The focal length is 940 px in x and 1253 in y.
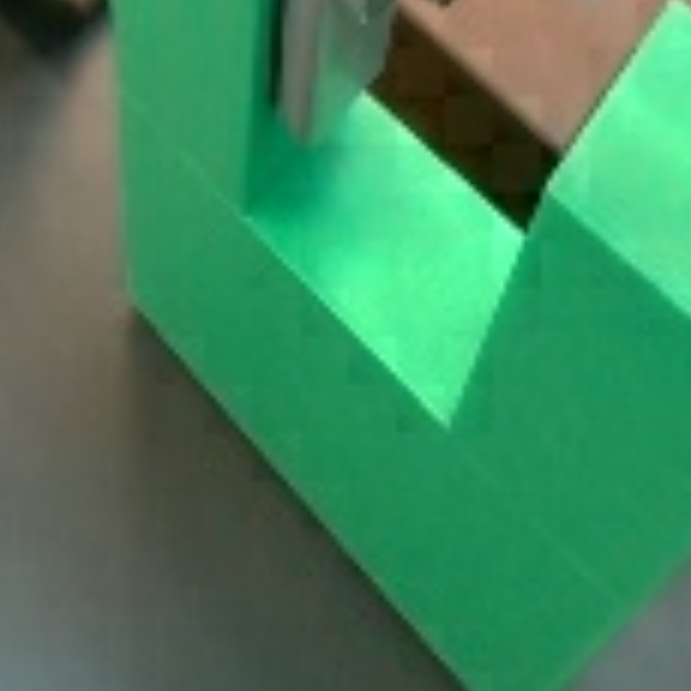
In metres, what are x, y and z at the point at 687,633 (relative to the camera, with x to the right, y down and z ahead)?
(0.066, 0.042, 0.204)

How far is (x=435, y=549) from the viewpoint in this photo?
6.71 inches

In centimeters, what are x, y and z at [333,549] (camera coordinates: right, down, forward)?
(-0.3, 3.0, 19.6)

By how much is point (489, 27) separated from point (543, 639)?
0.10 m

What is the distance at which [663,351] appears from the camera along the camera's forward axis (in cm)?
11.0

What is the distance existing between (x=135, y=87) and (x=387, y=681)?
0.319 feet

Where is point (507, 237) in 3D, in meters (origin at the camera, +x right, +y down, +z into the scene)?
(0.026, -0.014, 0.162)

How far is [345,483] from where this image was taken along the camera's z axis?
18.2cm

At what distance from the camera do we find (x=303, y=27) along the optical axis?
12.5 centimetres

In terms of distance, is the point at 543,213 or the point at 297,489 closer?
the point at 543,213

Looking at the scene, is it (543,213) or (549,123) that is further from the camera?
(549,123)

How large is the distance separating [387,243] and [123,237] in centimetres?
7.9

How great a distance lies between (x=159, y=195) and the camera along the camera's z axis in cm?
17.2

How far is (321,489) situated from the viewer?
0.19m

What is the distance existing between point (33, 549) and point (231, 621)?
0.04 m

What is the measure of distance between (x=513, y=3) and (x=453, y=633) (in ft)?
0.34

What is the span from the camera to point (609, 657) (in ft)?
0.65

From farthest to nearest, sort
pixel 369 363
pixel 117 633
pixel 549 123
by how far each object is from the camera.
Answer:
pixel 549 123
pixel 117 633
pixel 369 363

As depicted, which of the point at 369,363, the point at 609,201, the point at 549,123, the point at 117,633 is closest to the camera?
the point at 609,201

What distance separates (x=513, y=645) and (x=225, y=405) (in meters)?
0.07

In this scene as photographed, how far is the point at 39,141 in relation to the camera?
0.713 feet

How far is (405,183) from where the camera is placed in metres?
0.16

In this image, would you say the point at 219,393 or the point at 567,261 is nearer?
the point at 567,261
